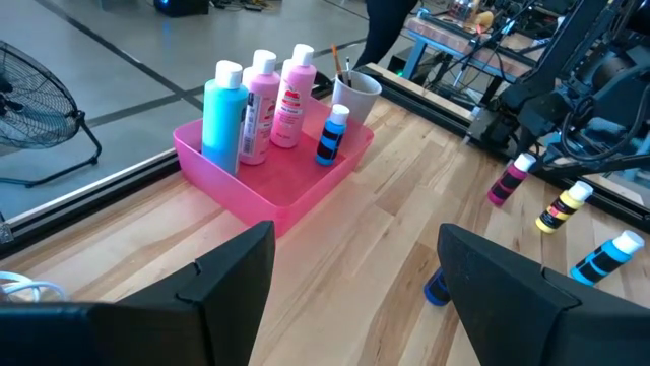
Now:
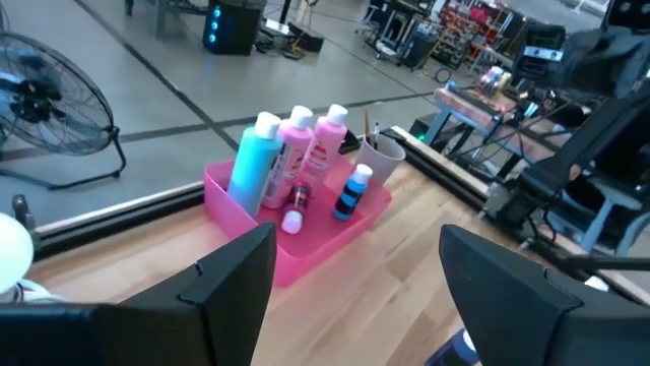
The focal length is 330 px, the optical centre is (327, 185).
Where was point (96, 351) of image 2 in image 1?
on the gripper
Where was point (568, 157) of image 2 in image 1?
[548, 70]
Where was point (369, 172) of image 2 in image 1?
[346, 111]
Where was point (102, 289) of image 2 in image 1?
[90, 268]
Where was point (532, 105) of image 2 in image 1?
[508, 21]
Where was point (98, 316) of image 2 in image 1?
on the gripper
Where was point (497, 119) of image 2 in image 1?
[474, 42]
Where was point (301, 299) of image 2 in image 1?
[295, 247]
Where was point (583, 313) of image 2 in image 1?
on the gripper
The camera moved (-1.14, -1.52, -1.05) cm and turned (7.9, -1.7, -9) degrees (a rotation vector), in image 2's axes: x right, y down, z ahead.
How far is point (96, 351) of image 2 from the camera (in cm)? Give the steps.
In image 1: it moves with the camera, so can't triangulate
Depth by eye ~ 3.6 cm
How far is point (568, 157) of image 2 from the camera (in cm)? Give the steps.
In image 1: (548, 70)
Lens distortion: small
Without the rotation = (548, 70) rotated by (-7.9, 1.7, 9) degrees = (567, 153)
Parallax in y = 153 - 157 = -4 px, too small to triangulate
Depth by eye ~ 65.8 cm
